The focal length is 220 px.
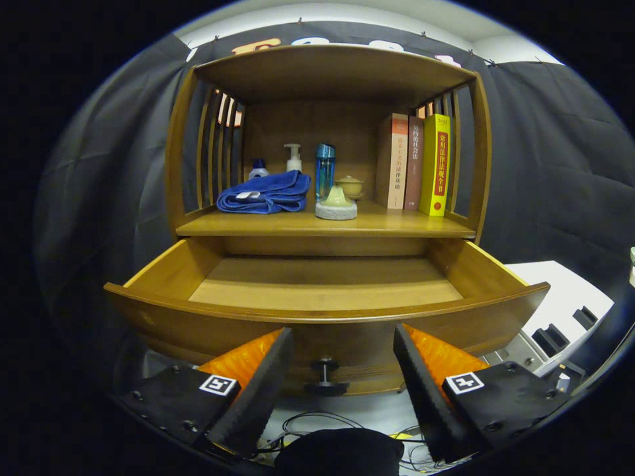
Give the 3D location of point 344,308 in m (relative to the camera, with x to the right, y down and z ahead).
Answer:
(0.040, 0.127, 0.323)

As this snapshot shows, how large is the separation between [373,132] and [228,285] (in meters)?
0.616

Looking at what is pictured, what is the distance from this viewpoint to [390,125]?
1.437ft

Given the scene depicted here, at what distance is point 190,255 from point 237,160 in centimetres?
38.1

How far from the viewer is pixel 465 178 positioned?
741mm

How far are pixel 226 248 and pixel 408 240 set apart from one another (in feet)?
1.413

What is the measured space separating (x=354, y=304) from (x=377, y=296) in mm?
48

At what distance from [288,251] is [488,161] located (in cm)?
46.3

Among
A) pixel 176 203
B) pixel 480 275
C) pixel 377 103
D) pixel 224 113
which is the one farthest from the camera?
pixel 377 103

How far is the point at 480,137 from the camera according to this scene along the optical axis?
26.4 cm

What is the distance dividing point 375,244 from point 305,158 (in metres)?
0.370

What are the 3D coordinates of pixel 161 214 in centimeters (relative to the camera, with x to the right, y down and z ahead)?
(-75.7, -13.7, 83.4)

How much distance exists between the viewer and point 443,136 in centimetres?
36.3

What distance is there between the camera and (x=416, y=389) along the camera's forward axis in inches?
2.72

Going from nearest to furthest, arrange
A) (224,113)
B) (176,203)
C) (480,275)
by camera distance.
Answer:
(480,275) → (176,203) → (224,113)

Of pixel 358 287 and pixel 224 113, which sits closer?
pixel 358 287

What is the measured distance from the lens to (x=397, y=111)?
54.6 centimetres

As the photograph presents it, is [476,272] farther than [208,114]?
No

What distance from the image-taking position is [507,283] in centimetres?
20.7

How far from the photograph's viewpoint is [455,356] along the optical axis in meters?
0.081

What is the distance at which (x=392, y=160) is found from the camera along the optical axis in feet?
1.492

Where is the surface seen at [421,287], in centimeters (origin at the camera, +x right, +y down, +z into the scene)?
(19.2, 10.7, 36.2)

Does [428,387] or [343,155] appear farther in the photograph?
[343,155]
